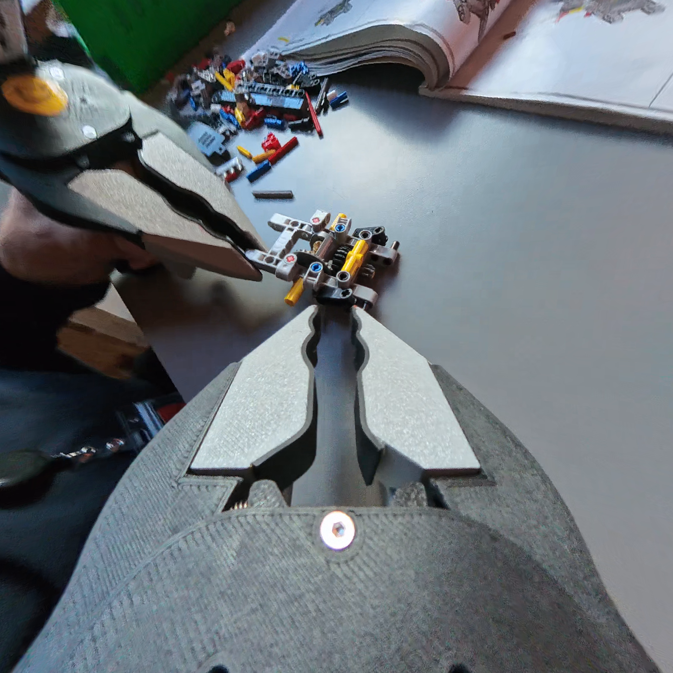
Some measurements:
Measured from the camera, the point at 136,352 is 38.4 in away.
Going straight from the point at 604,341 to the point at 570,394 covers 1.1 in.
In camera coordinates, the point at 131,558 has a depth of 1.9 in.
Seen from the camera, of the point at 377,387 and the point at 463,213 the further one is the point at 463,213.
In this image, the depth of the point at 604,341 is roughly 5.0 in.
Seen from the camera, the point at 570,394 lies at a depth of 4.9 in.
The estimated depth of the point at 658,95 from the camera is 5.9 in.
